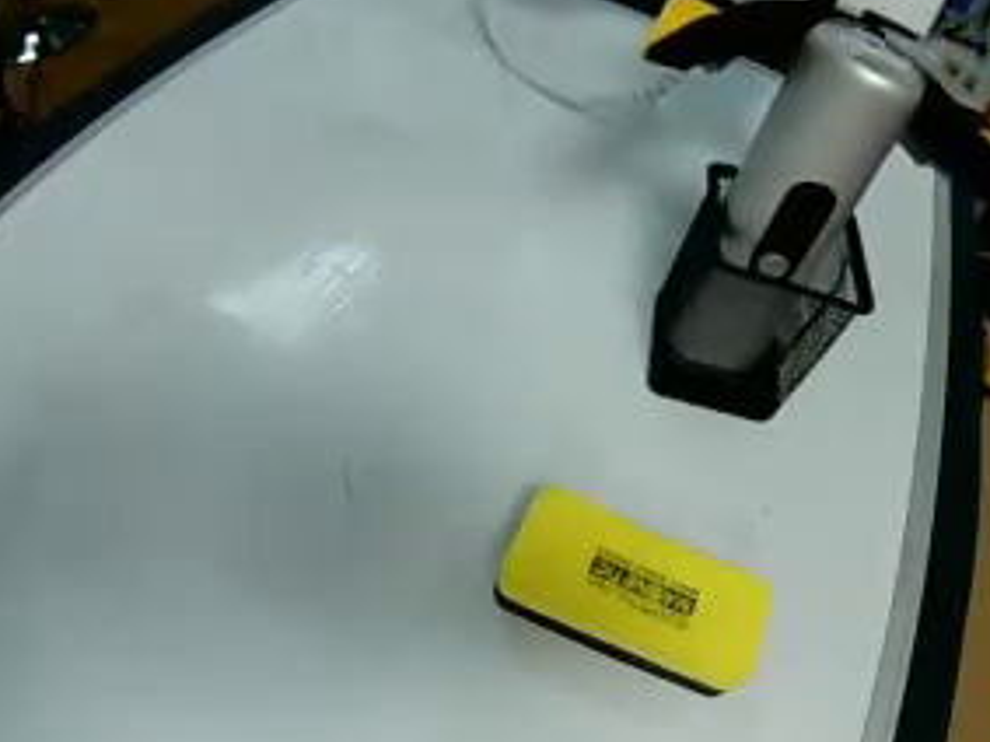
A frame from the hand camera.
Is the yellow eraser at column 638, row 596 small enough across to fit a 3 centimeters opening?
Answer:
No
